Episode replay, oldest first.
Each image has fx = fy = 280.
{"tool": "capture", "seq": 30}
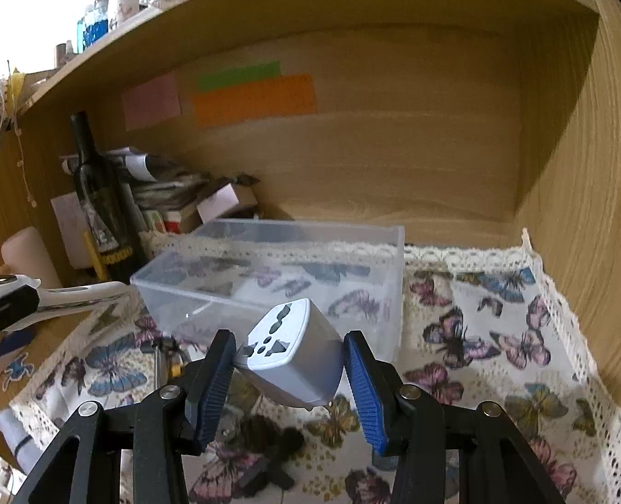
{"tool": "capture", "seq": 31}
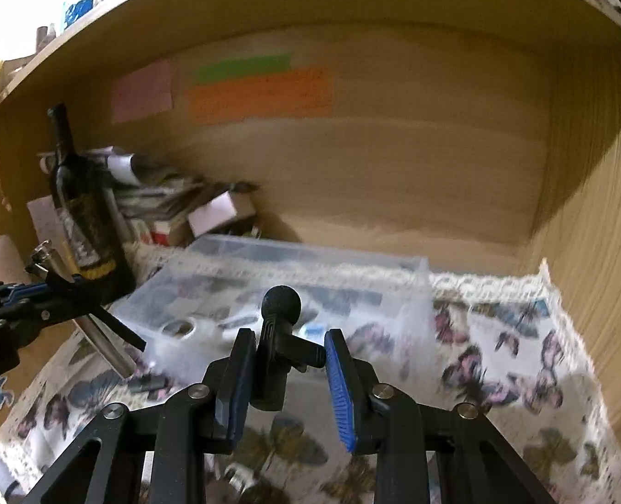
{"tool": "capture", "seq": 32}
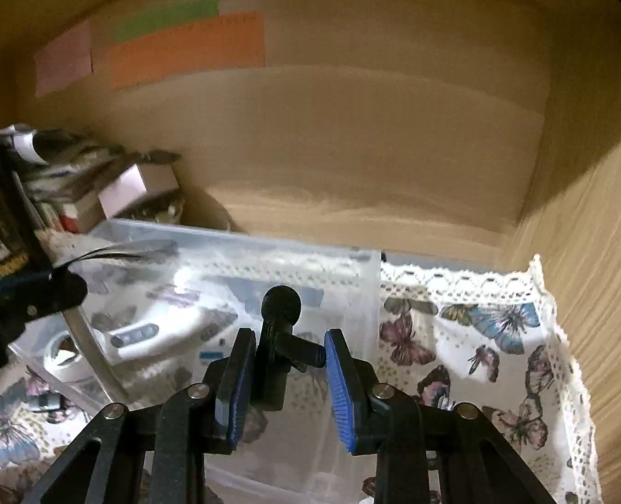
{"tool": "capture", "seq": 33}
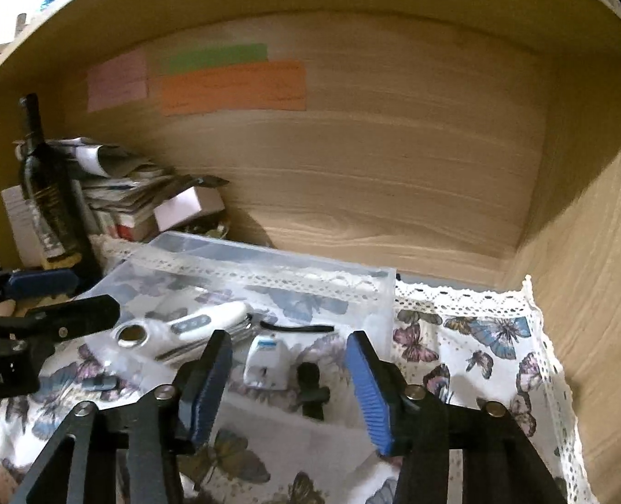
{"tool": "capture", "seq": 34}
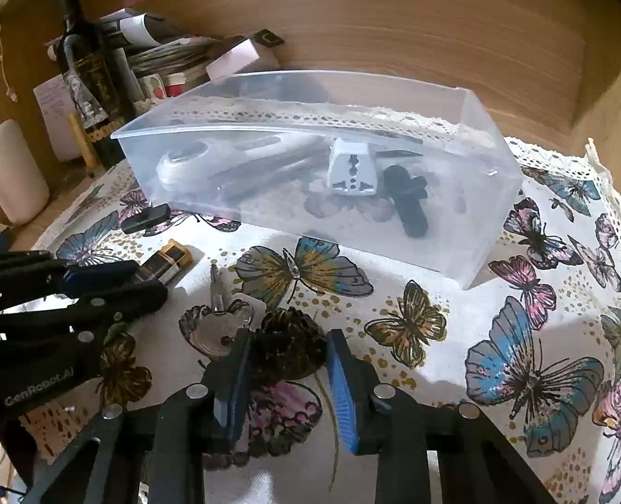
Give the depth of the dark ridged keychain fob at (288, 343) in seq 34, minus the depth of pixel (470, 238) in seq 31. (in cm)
-26.6 cm
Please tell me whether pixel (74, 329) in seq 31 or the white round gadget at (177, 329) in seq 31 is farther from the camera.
pixel (74, 329) in seq 31
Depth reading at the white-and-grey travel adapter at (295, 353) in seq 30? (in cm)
9.1 cm
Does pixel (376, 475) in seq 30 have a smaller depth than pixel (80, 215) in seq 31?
yes
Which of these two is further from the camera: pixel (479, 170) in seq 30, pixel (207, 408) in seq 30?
pixel (479, 170) in seq 30
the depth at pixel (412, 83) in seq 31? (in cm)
29.4 cm
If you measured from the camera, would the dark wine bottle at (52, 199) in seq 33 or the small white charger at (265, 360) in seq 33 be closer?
the small white charger
